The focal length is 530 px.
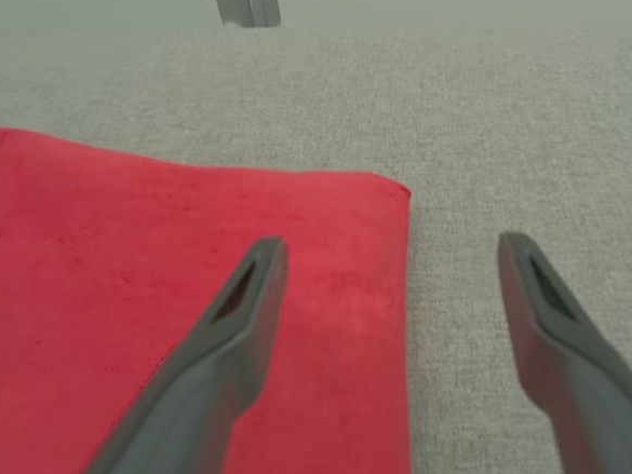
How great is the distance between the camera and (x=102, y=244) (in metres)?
0.161

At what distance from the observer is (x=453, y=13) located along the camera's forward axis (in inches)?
23.97

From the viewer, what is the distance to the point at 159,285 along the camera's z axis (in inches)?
6.08

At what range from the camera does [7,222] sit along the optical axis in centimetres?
16.4

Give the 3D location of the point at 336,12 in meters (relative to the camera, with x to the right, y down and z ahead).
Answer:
(0.025, -0.270, 0.629)

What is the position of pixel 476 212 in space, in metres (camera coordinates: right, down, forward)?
(0.063, -0.009, 0.202)

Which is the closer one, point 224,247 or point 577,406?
point 577,406

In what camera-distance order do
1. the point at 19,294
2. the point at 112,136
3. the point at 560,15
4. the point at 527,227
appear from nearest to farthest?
1. the point at 19,294
2. the point at 527,227
3. the point at 112,136
4. the point at 560,15

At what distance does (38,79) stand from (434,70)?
8.95 inches

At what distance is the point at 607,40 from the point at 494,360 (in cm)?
25.0

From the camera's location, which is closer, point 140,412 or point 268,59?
point 140,412

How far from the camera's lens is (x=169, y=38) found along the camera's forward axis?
1.161 ft

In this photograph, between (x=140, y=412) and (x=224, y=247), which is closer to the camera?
(x=140, y=412)

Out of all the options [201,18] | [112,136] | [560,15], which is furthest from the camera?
[201,18]

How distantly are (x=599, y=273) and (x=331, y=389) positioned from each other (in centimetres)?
10.6

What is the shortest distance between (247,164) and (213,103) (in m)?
0.060

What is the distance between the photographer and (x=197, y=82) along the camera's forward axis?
0.297m

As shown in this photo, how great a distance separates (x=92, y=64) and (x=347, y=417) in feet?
0.924

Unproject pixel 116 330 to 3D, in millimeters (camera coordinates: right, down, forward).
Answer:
(-53, 25, 149)

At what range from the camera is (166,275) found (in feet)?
0.510

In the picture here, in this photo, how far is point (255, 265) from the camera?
0.101m

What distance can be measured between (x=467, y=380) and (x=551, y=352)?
0.084m

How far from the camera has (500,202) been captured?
205 mm
